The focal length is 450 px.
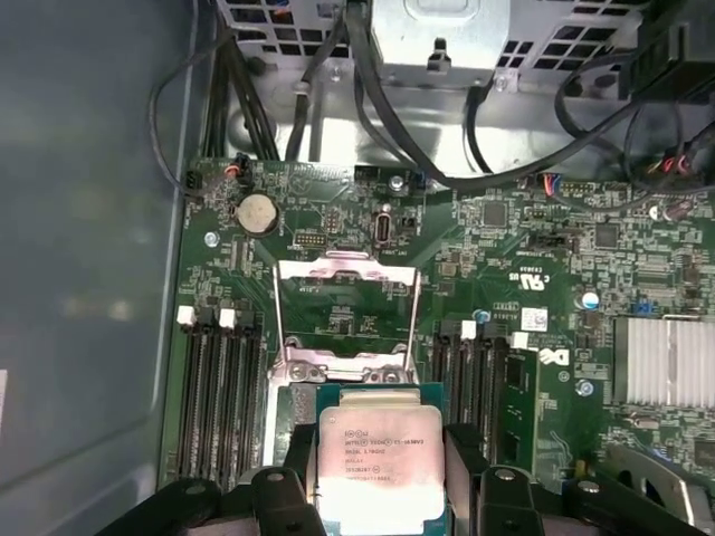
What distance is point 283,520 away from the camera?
9.0cm

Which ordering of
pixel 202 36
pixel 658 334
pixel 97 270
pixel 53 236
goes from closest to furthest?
pixel 53 236, pixel 97 270, pixel 658 334, pixel 202 36

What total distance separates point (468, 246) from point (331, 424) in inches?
4.74

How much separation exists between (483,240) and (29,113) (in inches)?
7.57

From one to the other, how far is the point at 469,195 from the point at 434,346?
0.080m

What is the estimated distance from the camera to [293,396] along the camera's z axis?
0.220 metres

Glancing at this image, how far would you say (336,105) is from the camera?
0.251 metres

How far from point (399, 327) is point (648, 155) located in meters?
0.167

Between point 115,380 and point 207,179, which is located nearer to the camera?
point 115,380

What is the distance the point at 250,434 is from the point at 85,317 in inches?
3.93

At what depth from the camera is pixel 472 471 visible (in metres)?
0.117

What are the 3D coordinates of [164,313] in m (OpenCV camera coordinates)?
(-0.096, 0.020, 0.222)

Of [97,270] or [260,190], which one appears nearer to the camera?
[97,270]

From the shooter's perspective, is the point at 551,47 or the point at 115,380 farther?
the point at 551,47

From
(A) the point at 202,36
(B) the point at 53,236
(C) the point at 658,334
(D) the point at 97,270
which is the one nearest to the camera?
(B) the point at 53,236

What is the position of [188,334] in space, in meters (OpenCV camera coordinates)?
(-0.084, 0.031, 0.222)

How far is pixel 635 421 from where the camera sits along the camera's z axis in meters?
0.218

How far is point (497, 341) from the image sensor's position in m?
0.217

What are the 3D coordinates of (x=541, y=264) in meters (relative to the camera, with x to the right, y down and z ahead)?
(0.096, -0.005, 0.227)

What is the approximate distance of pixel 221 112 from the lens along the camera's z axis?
0.253m

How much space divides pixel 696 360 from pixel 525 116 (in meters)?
0.152

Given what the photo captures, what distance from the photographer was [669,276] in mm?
225

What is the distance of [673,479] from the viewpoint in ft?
0.522
